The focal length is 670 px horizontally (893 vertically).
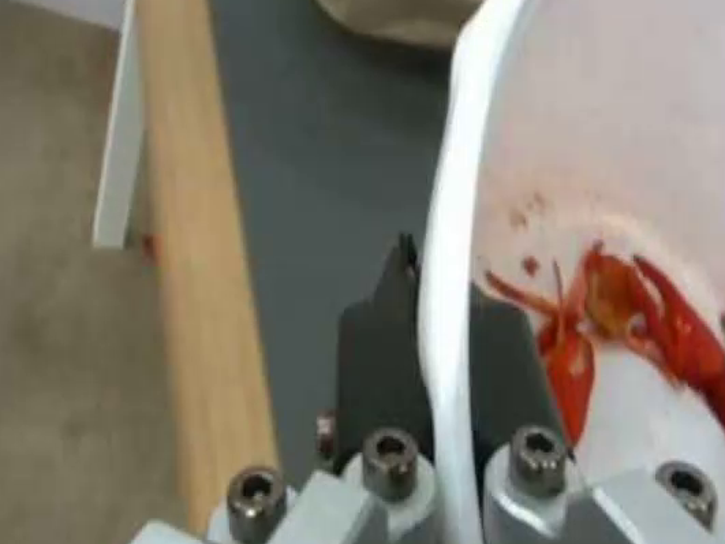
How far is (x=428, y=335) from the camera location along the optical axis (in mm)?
108

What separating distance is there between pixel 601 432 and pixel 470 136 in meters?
0.10

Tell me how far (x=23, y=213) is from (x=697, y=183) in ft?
3.75

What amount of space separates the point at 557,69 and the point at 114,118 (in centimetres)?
95.3

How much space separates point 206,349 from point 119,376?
32.74 inches

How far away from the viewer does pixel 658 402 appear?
199 millimetres

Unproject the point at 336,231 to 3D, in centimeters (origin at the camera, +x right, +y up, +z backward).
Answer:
(-1.3, 1.5, -33.8)

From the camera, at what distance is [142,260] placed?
1.16m

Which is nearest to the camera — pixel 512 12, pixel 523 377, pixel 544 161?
pixel 523 377

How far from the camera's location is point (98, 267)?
1.12 m

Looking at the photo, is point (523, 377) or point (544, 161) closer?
point (523, 377)

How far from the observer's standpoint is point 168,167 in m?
0.32

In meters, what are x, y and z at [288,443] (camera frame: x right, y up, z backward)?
(-0.030, -0.053, -0.271)

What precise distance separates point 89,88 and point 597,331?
130.5 centimetres

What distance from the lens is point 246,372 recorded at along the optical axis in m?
0.28

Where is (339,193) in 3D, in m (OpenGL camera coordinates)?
(-0.012, 0.031, -0.352)

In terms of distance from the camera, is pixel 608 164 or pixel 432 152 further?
pixel 432 152

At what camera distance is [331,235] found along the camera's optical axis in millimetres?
335

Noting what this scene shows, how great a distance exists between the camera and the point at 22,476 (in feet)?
3.01

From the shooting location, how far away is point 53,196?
116.2 centimetres

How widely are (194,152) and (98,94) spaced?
3.616 ft

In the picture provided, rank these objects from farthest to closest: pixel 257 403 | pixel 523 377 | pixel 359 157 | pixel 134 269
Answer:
pixel 134 269, pixel 359 157, pixel 257 403, pixel 523 377

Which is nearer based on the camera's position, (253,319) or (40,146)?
(253,319)
